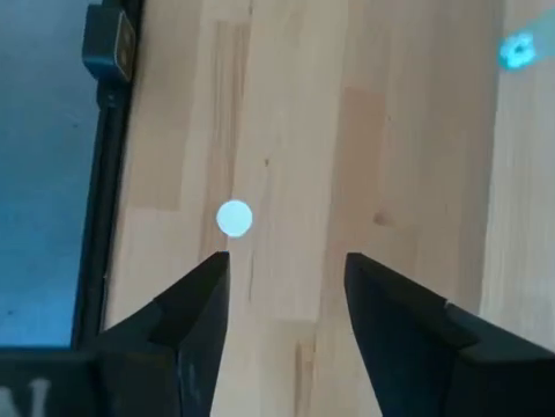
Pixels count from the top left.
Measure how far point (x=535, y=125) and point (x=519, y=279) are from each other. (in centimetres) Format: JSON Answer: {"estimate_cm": 9.4}
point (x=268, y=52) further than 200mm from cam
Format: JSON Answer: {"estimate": true}
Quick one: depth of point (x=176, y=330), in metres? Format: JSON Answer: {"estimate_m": 0.062}
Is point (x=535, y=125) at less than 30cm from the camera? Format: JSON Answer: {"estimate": true}
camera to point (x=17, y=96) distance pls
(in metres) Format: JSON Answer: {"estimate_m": 1.025}
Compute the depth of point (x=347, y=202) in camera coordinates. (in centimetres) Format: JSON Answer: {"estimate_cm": 36.4}
